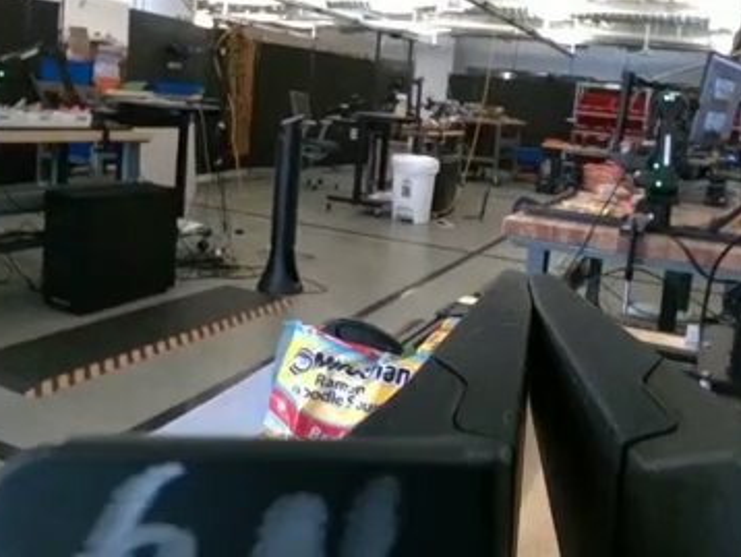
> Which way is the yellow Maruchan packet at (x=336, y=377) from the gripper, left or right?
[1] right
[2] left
2
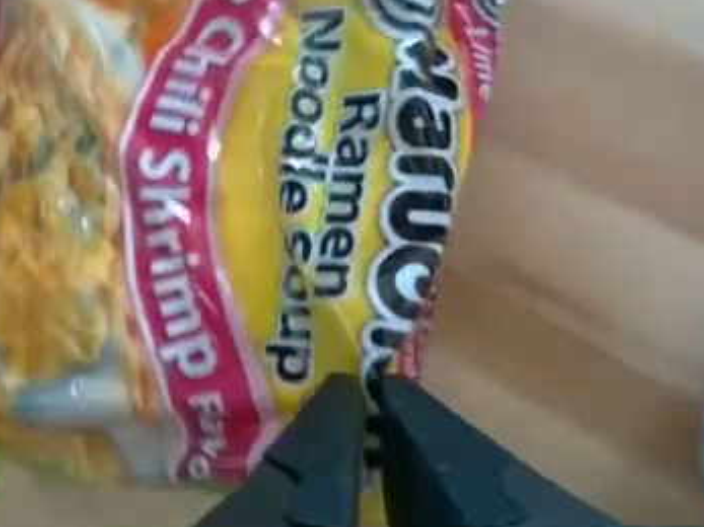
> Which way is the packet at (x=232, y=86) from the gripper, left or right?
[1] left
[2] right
1
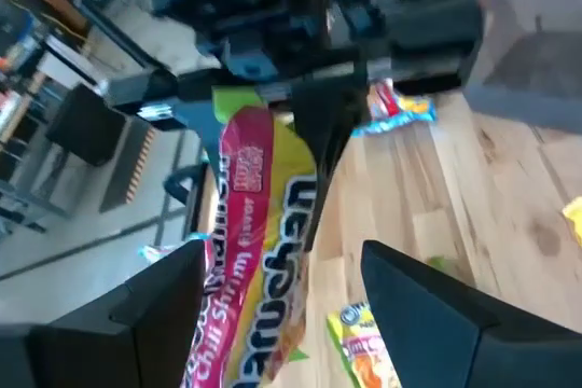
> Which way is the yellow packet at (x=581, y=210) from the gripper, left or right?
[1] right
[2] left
1
